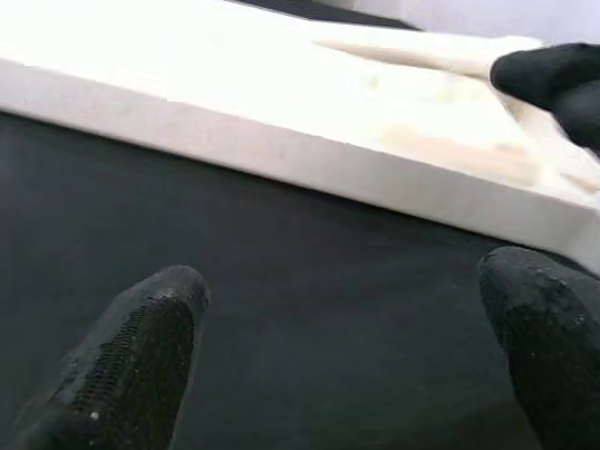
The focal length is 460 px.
depth of the spot at pixel (516, 374)
Use cm. A rough figure will do. Spell it out.

Eight centimetres

The spot at pixel (590, 262) and the spot at pixel (308, 308): which of them is farther from the lens?

The spot at pixel (590, 262)

Where along the depth axis is the spot at pixel (583, 421), counting from the camera in cm? A rough figure will do. Spell it out.

Six centimetres

how far away is the spot at pixel (392, 163) from the spot at pixel (583, 421)
Use cm. A rough figure will do. Spell it out.

Twenty-two centimetres

Report the depth value at the spot at pixel (32, 134). Use cm. A rough figure will do. Spell it out.

Twenty-nine centimetres

Report the depth value at the spot at pixel (392, 163). Use cm. A rough figure will do. Spell it out.

Twenty-seven centimetres

How far does the spot at pixel (584, 179) lie from the point of view of this shot in cm? A rough figure will do. Spell it out.

Thirty centimetres

